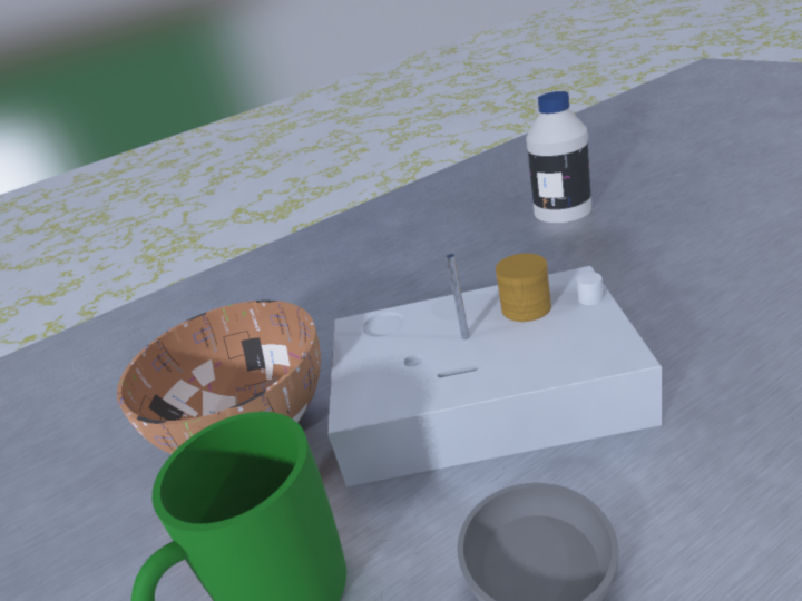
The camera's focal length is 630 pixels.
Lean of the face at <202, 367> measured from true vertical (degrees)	28
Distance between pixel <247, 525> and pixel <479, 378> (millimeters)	175
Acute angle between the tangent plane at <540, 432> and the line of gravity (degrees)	0
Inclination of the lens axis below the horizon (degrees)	30
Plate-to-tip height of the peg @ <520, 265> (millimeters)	35
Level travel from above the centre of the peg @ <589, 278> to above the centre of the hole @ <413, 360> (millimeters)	134
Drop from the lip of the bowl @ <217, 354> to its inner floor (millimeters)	68
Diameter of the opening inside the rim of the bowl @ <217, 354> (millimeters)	133
